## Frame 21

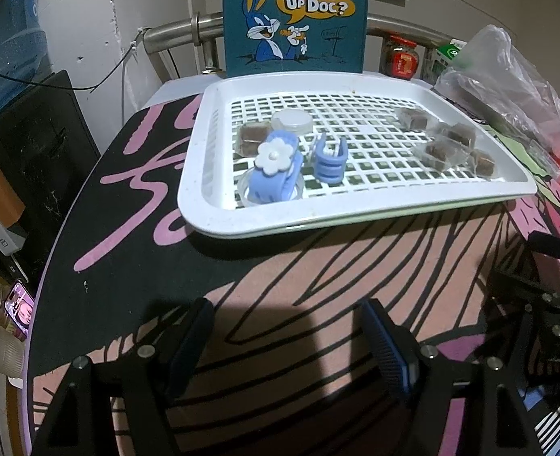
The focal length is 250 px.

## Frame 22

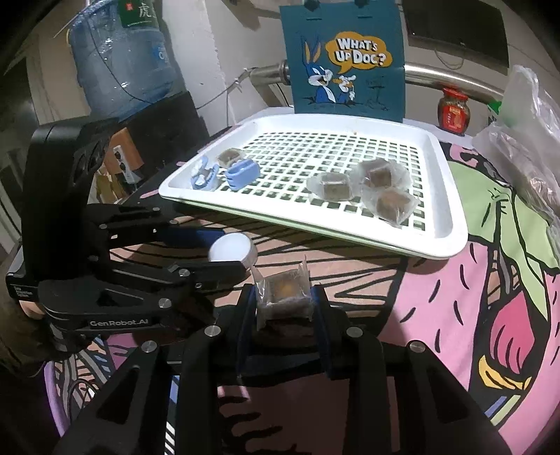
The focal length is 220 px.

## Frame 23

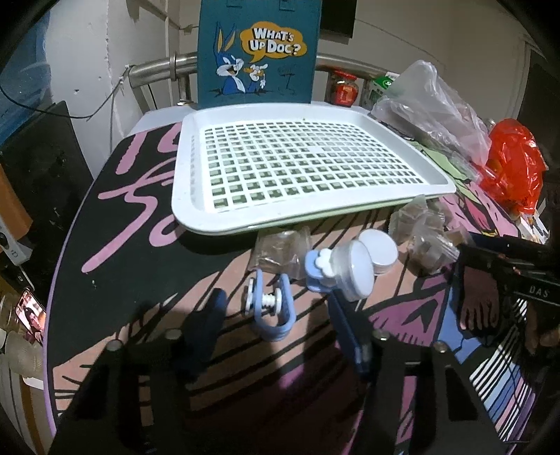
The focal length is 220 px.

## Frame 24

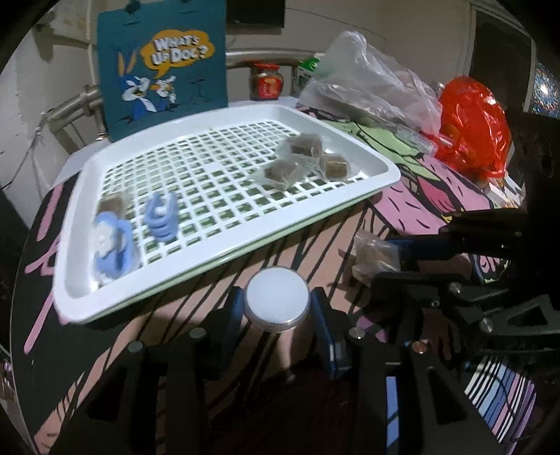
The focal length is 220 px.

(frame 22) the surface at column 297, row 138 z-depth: 31.4 cm
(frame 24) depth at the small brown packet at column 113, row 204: 14.4 cm
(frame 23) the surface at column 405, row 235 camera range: 16.2 cm
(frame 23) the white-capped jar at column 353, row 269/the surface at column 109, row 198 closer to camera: The white-capped jar at column 353, row 269
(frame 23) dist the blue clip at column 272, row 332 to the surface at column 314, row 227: 9.8 cm
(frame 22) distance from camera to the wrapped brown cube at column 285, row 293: 11.5 cm
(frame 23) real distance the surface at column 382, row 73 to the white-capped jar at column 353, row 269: 71.4 cm
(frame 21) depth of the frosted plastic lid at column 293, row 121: 20.6 cm
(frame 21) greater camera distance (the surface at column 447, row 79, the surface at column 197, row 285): The surface at column 447, row 79
